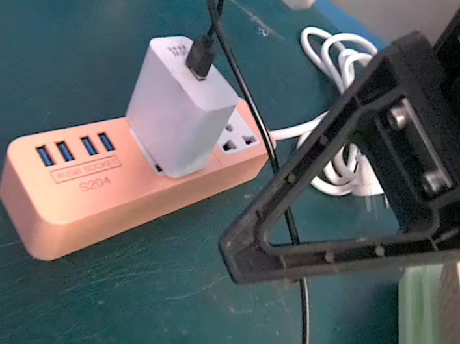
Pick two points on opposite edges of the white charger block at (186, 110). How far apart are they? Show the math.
Actual size ≈ 4.9 cm
Opposite edges: (135, 85), (223, 129)
Size in the image = √((223 − 135)² + (129 − 85)²) = 98 px
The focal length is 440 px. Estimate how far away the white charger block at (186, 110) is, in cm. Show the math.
Distance from the camera = focal length × actual size ÷ size in the image = 440 × 4.9 ÷ 98 = 22.0 cm
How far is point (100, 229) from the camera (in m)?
0.209
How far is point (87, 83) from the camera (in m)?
0.273
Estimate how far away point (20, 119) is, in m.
0.235
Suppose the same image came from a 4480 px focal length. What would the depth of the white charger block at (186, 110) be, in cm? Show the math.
Distance from the camera = focal length × actual size ÷ size in the image = 4480 × 4.9 ÷ 98 = 224.0 cm
